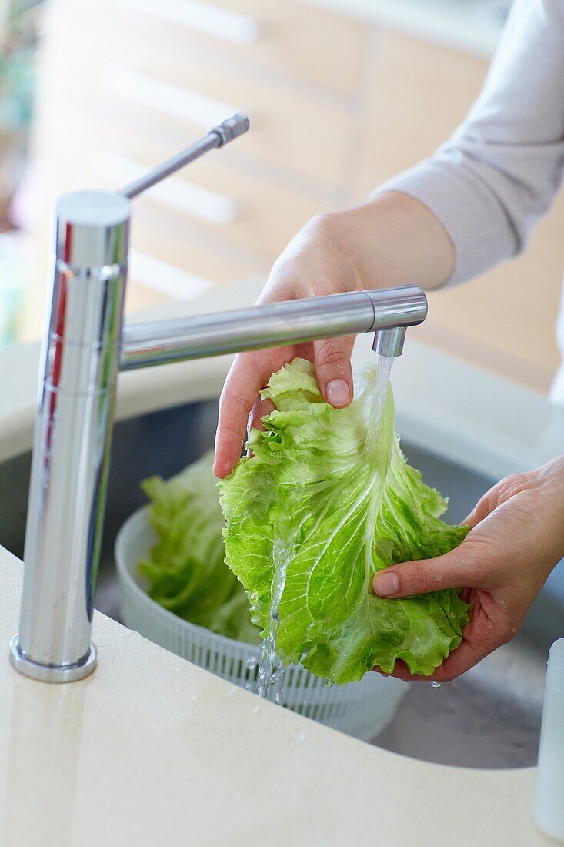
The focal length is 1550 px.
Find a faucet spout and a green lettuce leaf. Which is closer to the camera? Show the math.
Faucet spout: at (275, 326), depth ≈ 86.9 cm
Green lettuce leaf: at (336, 534), depth ≈ 103.8 cm
Depths: 86.9 < 103.8
Closer to the camera: faucet spout
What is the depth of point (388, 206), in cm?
136.3
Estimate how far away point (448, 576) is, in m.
1.052
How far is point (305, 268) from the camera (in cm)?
118.7
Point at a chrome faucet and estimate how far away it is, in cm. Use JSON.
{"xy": [95, 381], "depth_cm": 85.7}
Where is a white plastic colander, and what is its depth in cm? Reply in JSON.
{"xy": [232, 655], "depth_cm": 117.3}
